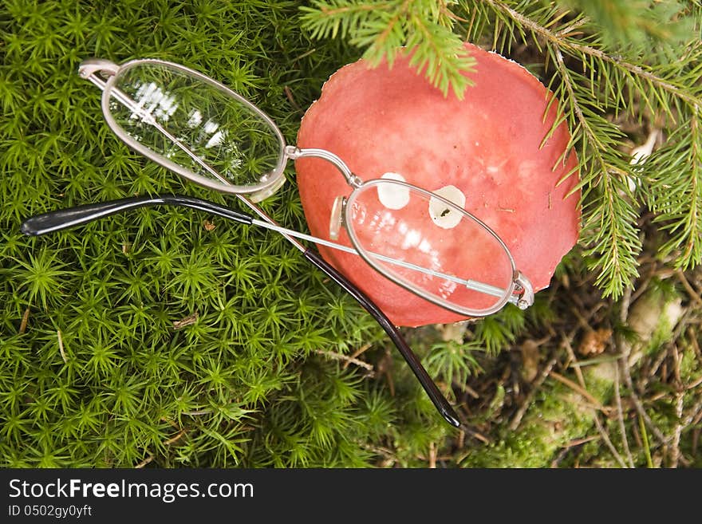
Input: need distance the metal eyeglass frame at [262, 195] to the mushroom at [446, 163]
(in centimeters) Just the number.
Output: 5.1
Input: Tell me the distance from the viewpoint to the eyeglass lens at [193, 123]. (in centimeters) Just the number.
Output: 23.9
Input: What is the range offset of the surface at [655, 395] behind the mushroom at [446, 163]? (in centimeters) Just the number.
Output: 6.9
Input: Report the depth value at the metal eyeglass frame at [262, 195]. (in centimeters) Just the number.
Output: 24.4
